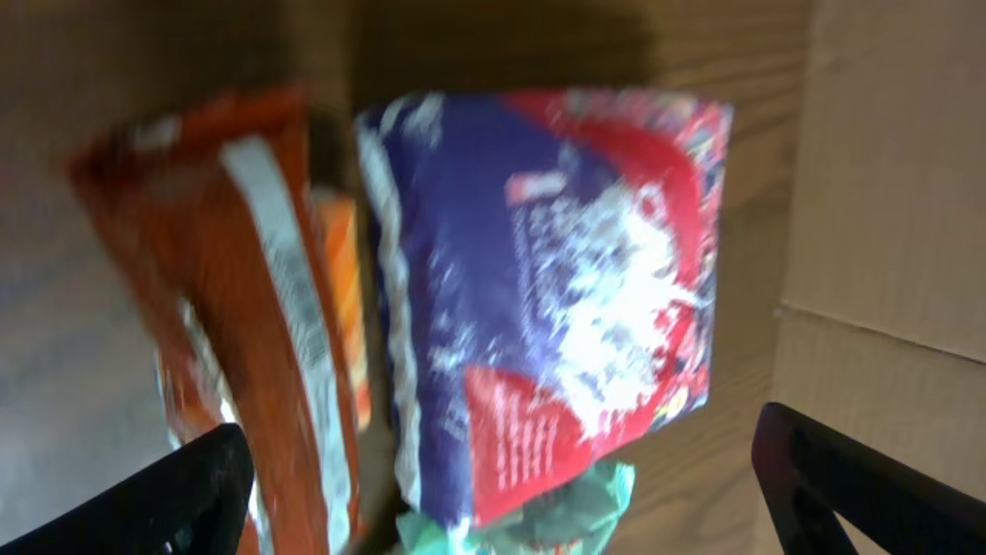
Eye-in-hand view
wrist-cam gripper alignment to the packet at column 546, row 190 - Right by 0.015 m and up by 0.036 m.
